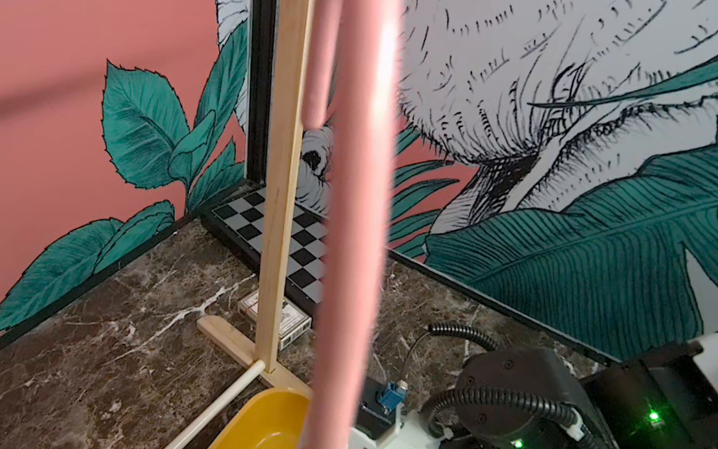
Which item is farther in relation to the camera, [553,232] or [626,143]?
[553,232]

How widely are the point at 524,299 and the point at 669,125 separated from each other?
309mm

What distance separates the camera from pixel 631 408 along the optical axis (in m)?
0.327

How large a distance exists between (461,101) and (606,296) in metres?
0.345

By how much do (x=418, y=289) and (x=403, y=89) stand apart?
0.975 feet

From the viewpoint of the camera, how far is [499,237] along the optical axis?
79.7 centimetres

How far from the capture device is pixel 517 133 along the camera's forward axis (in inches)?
28.40

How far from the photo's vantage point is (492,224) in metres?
0.793

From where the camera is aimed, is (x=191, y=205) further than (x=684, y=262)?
Yes

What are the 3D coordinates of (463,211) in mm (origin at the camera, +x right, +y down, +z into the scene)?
(163, -19, 808)

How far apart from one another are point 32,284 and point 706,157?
868 millimetres

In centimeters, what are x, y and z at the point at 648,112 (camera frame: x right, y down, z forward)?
(34.2, -12.4, 63.5)

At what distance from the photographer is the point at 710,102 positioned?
0.604 meters

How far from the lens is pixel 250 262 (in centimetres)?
73.0

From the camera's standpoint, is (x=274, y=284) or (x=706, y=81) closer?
(x=274, y=284)

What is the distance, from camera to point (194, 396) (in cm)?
54.7

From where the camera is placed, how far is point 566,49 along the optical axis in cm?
65.0
